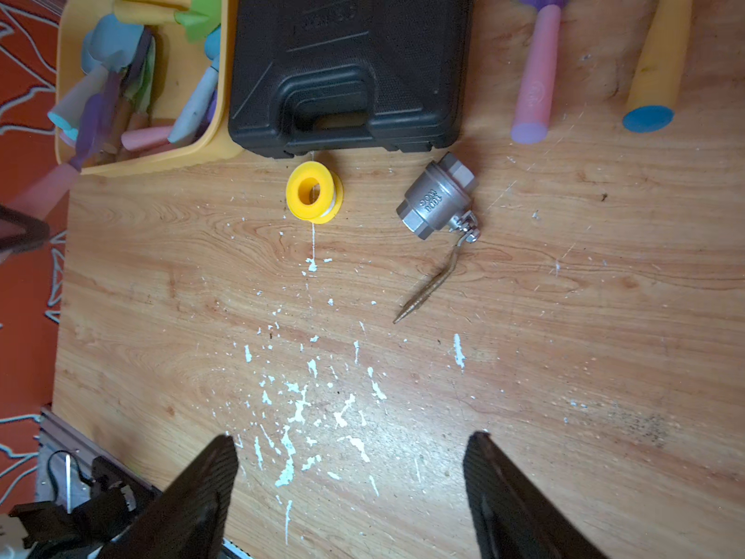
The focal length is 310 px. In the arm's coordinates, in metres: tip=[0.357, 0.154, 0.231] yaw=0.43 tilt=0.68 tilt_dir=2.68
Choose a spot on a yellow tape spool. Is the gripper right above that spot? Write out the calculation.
Yellow tape spool: pixel (314, 192)
Going straight down, the gripper lands at: (459, 343)
Gap right in the image ≈ -0.156 m
Gap up in the image ≈ 0.147 m
Image right, in the arm's axes = (cos(yaw), sin(yaw)) = (cos(0.43), sin(0.43)) = (0.909, 0.417)
Image up, in the arm's axes = (-sin(yaw), cos(yaw)) = (-0.417, 0.909)
Move = gap right * image right + gap up * image up = -0.156 * (0.909, 0.417) + 0.147 * (-0.417, 0.909) = (-0.203, 0.069) m
New position = tip + move = (0.357, 0.154) + (-0.203, 0.069) = (0.154, 0.223) m
Length of the move = sqrt((-0.203)^2 + 0.069^2) = 0.214 m
Lined up (within 0.02 m)? 0.214 >= 0.02, so no
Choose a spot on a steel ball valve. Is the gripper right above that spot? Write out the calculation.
Steel ball valve: pixel (439, 201)
Going straight down, the gripper lands at: (459, 343)
Gap right in the image ≈ -0.008 m
Gap up in the image ≈ 0.114 m
Image right, in the arm's axes = (cos(yaw), sin(yaw)) = (cos(0.43), sin(0.43)) = (0.909, 0.417)
Image up, in the arm's axes = (-sin(yaw), cos(yaw)) = (-0.417, 0.909)
Move = gap right * image right + gap up * image up = -0.008 * (0.909, 0.417) + 0.114 * (-0.417, 0.909) = (-0.055, 0.100) m
New position = tip + move = (0.357, 0.154) + (-0.055, 0.100) = (0.302, 0.254) m
Length of the move = sqrt((-0.055)^2 + 0.100^2) = 0.114 m
Lined up (within 0.02 m)? 0.114 >= 0.02, so no
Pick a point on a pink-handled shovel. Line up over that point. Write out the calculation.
Pink-handled shovel: pixel (536, 87)
Going straight down, the gripper lands at: (459, 343)
Gap right in the image ≈ 0.061 m
Gap up in the image ≈ 0.188 m
Image right, in the arm's axes = (cos(yaw), sin(yaw)) = (cos(0.43), sin(0.43)) = (0.909, 0.417)
Image up, in the arm's axes = (-sin(yaw), cos(yaw)) = (-0.417, 0.909)
Move = gap right * image right + gap up * image up = 0.061 * (0.909, 0.417) + 0.188 * (-0.417, 0.909) = (-0.023, 0.196) m
New position = tip + move = (0.357, 0.154) + (-0.023, 0.196) = (0.334, 0.350) m
Length of the move = sqrt((-0.023)^2 + 0.196^2) = 0.197 m
Lined up already (within 0.02 m)? 0.197 >= 0.02, so no
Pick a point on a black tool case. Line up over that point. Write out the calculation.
Black tool case: pixel (349, 72)
Going straight down, the gripper lands at: (459, 343)
Gap right in the image ≈ -0.078 m
Gap up in the image ≈ 0.218 m
Image right, in the arm's axes = (cos(yaw), sin(yaw)) = (cos(0.43), sin(0.43)) = (0.909, 0.417)
Image up, in the arm's axes = (-sin(yaw), cos(yaw)) = (-0.417, 0.909)
Move = gap right * image right + gap up * image up = -0.078 * (0.909, 0.417) + 0.218 * (-0.417, 0.909) = (-0.162, 0.166) m
New position = tip + move = (0.357, 0.154) + (-0.162, 0.166) = (0.195, 0.320) m
Length of the move = sqrt((-0.162)^2 + 0.166^2) = 0.232 m
Lined up already (within 0.02 m)? 0.232 >= 0.02, so no
